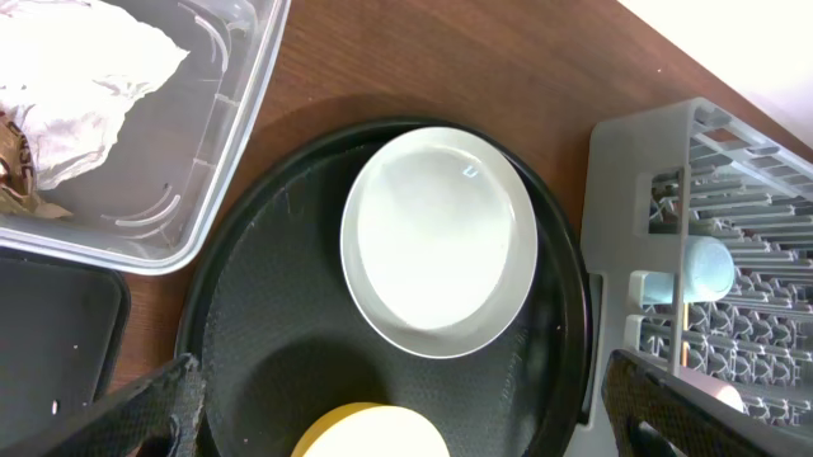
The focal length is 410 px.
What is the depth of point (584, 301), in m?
0.403
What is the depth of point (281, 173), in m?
0.295
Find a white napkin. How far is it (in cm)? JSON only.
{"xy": [89, 59], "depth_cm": 22.4}
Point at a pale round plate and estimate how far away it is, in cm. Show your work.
Location: (438, 222)
Edges: (438, 127), (438, 357)
Size in the image = 357 - 127 = 230 px
Actual size: about 18.9 cm
Distance = focal length * actual size / size in the image = 410 * 18.9 / 230 = 33.7 cm
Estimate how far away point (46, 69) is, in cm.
21.2
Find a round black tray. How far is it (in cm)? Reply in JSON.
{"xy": [292, 351], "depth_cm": 29.6}
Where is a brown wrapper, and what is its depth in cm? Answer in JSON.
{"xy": [20, 202], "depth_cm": 20.1}
